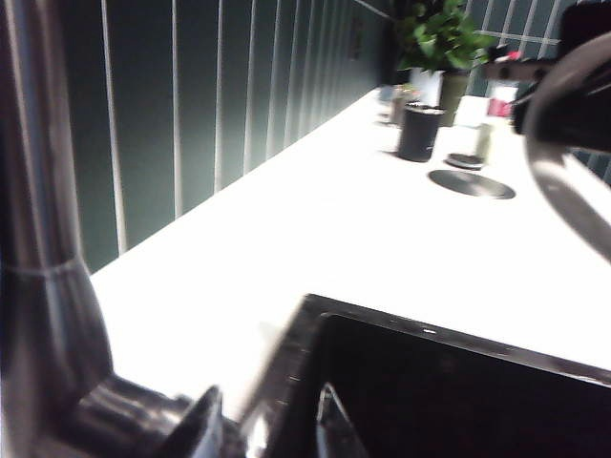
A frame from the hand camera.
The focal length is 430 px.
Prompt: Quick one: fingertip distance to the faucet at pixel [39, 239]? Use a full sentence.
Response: Measured from the fingertips, the faucet at pixel [39, 239] is 9.5 cm away.

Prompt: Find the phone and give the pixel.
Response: The camera can't see the phone from here.

